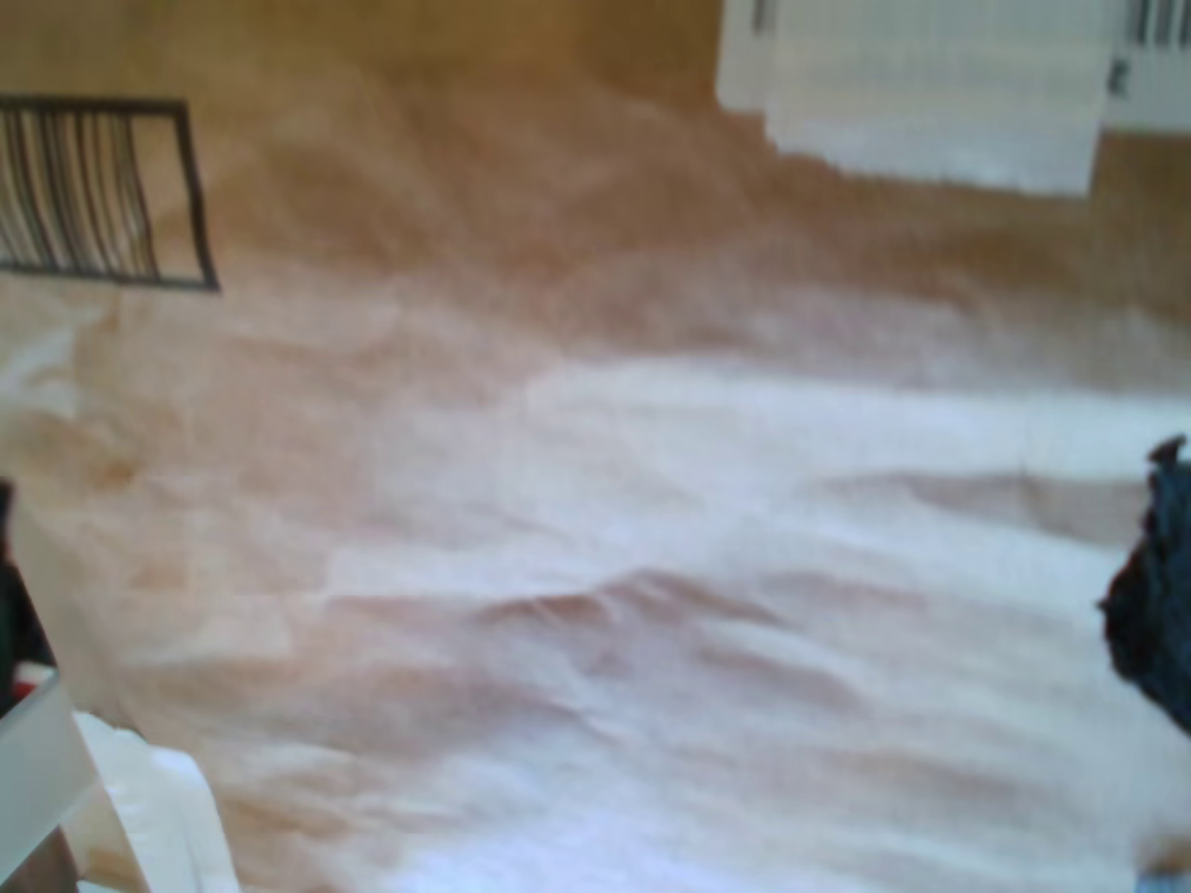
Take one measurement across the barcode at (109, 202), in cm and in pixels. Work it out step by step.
True span: about 3.8 cm
Edges: (109, 97), (109, 279)
Apparent span = 279 - 97 = 182 px
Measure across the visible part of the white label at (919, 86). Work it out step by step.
True span: about 4.9 cm
Edges: (775, 77), (1104, 98)
Apparent span = sqrt((1104 - 775)^2 + (98 - 77)^2) = 330 px
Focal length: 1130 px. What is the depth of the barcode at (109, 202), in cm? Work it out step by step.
Distance from the camera = focal length * true span / apparent span = 1130 * 3.8 / 182 = 23.6 cm
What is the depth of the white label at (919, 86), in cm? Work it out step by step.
Distance from the camera = focal length * true span / apparent span = 1130 * 4.9 / 330 = 16.8 cm
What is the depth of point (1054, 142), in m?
0.17
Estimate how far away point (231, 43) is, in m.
0.21
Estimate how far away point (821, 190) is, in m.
0.18
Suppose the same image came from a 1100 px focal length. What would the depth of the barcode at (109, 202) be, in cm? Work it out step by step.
Distance from the camera = focal length * true span / apparent span = 1100 * 3.8 / 182 = 23.0 cm
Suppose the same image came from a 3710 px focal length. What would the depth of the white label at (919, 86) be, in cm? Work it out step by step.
Distance from the camera = focal length * true span / apparent span = 3710 * 4.9 / 330 = 55.1 cm
